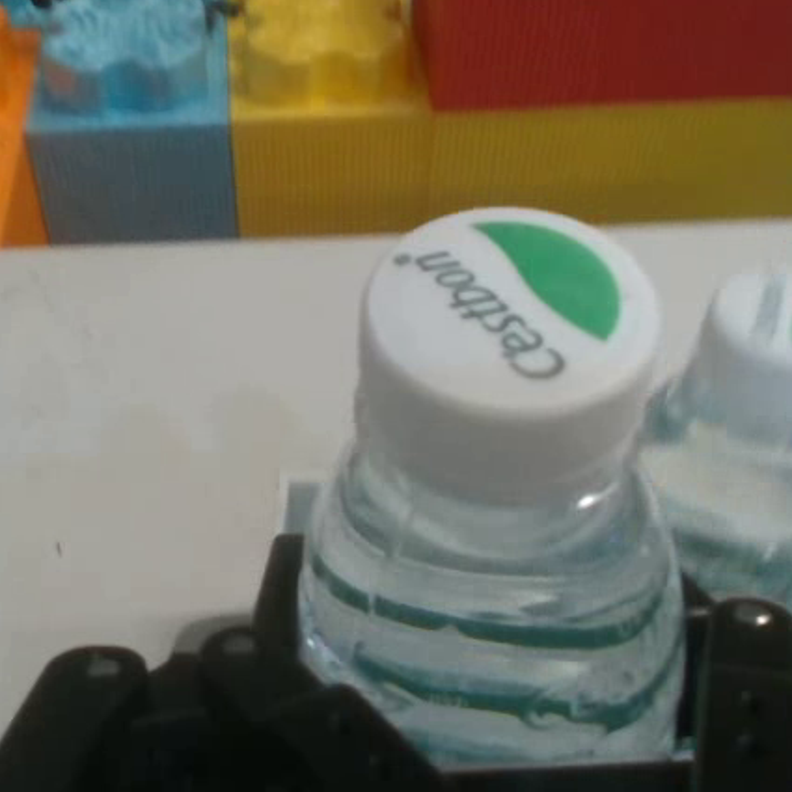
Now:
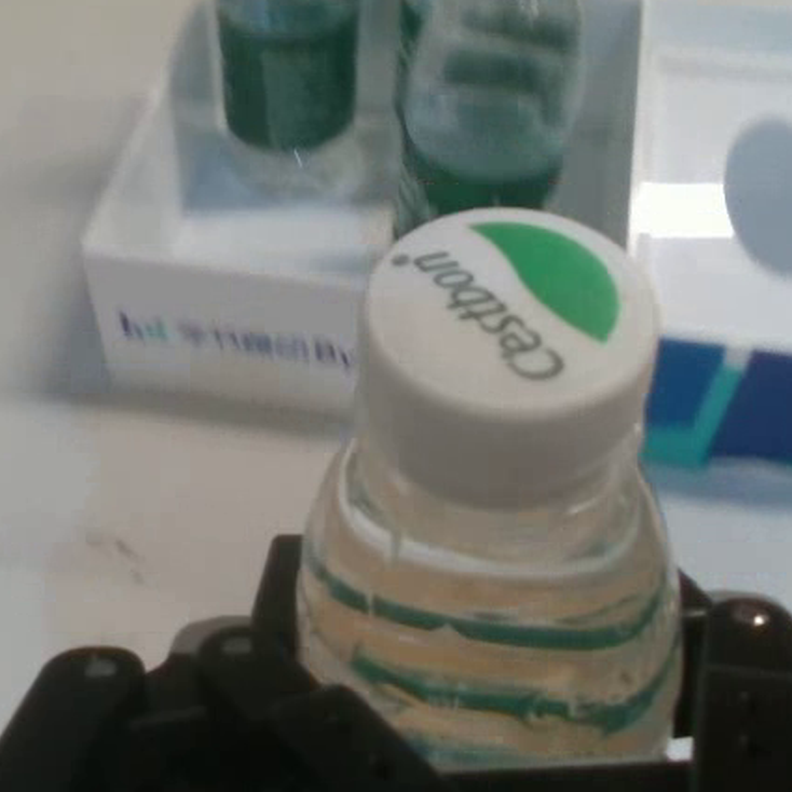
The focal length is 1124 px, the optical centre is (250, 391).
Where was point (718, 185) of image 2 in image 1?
out of view
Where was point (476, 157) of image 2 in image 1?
out of view
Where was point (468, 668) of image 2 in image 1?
moved
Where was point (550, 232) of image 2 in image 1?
moved
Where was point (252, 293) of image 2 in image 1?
out of view
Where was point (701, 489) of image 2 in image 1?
out of view
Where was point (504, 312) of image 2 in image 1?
moved
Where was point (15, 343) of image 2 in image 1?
out of view
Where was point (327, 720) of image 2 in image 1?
on the gripper
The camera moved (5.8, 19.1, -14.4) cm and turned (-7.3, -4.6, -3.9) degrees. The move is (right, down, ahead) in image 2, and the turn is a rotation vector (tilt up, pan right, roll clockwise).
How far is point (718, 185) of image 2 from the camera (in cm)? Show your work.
In image 1: out of view, so can't triangulate
Depth by eye ≈ 43.8 cm
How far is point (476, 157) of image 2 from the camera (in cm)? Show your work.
In image 1: out of view, so can't triangulate
Depth by eye ≈ 39.3 cm
